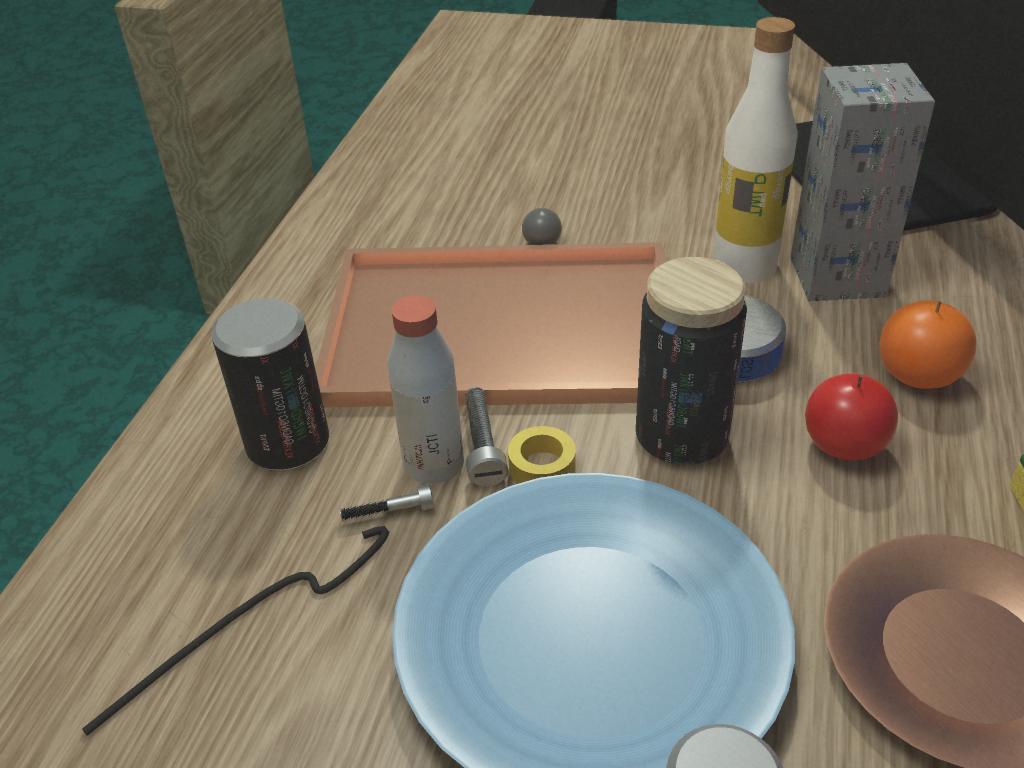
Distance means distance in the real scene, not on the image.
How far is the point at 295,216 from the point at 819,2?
60.9 centimetres

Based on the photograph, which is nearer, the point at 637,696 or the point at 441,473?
the point at 637,696

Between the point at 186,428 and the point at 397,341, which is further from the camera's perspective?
the point at 186,428

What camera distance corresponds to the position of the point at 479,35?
1.40 meters

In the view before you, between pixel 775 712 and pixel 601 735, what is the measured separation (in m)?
0.10

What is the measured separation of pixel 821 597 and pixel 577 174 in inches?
22.73

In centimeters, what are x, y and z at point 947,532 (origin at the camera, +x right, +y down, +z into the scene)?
(30.5, 10.4, 72.5)

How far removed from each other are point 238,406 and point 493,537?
0.21 m

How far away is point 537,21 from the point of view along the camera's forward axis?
1425mm

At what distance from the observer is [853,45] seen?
1.07 meters

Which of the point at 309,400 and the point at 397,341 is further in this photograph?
the point at 309,400

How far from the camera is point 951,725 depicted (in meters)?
0.61

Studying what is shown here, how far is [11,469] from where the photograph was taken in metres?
2.16

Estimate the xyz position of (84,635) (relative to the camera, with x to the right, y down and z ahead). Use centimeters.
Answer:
(-28.5, 16.8, 68.9)

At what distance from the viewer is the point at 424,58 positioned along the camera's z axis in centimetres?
135.0

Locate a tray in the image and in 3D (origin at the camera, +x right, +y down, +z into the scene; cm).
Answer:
[496, 320], at (-1.4, -5.7, 92.2)

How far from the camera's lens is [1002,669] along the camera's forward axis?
2.091 feet

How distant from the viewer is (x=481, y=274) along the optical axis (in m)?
0.98
